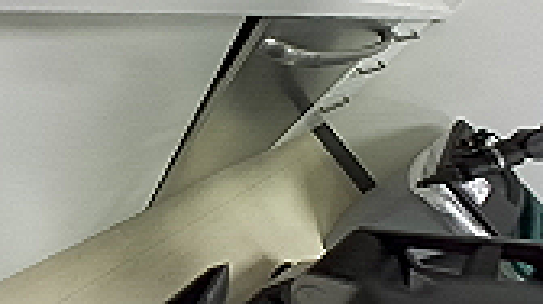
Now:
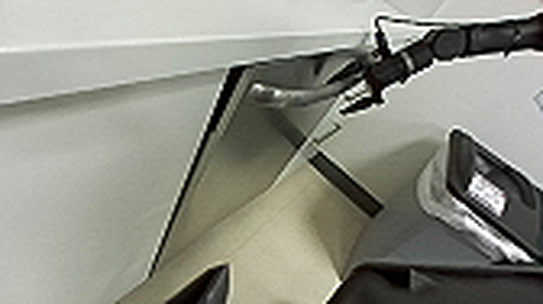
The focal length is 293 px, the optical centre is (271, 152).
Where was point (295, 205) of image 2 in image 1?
[292, 169]
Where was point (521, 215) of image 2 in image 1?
[502, 208]
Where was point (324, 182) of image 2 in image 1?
[324, 153]
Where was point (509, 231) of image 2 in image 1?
[485, 220]
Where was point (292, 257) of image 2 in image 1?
[281, 215]
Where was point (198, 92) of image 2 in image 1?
[212, 34]
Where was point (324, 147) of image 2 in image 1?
[330, 118]
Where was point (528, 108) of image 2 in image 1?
[537, 109]
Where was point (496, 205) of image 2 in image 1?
[478, 194]
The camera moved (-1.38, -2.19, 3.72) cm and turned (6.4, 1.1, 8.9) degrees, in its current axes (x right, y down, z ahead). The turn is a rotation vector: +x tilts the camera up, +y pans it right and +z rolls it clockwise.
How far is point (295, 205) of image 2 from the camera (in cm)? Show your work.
Match in image 1: (292, 169)
Lens distortion: small
Without the rotation = (292, 169) rotated by (-6.4, -1.1, -8.9) degrees = (292, 199)
Parallax in y = 199 − 205 = -6 px, too small to triangulate
Depth ≈ 144.9 cm
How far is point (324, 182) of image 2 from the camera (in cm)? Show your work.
Match in image 1: (324, 153)
Lens distortion: small
Without the rotation = (324, 153) rotated by (-6.4, -1.1, -8.9) degrees = (321, 178)
Parallax in y = 178 − 182 = -4 px, too small to triangulate
Depth ≈ 168.2 cm
